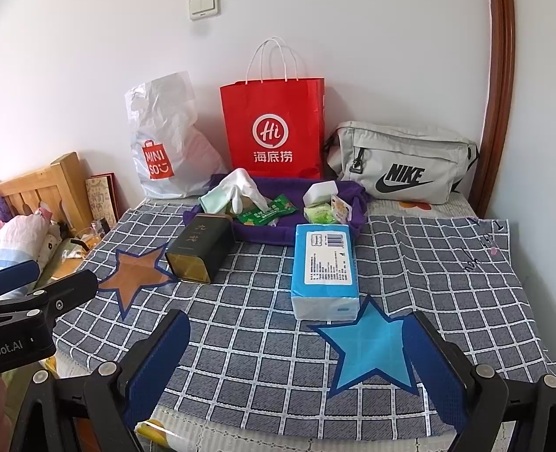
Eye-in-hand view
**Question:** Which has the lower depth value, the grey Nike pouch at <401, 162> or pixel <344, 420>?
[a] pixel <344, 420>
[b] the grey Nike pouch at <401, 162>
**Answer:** [a]

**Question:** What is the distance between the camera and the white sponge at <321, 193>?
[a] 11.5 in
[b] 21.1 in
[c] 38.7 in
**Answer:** [b]

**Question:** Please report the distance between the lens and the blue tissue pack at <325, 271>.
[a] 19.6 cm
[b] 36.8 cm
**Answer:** [b]

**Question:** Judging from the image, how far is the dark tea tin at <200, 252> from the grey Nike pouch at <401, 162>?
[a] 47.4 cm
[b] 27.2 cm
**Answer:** [a]

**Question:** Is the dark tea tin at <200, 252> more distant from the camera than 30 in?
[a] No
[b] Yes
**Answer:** [a]

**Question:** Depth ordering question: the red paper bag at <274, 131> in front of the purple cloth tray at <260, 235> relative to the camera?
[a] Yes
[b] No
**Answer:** [b]

